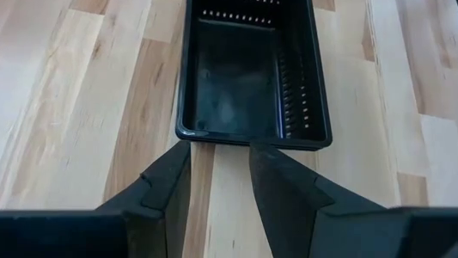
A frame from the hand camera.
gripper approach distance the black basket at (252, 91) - 0.172 metres
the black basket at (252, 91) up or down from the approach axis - down
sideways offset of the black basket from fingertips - right 0.044 metres
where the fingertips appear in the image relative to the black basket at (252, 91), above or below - below
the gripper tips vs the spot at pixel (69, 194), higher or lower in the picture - higher
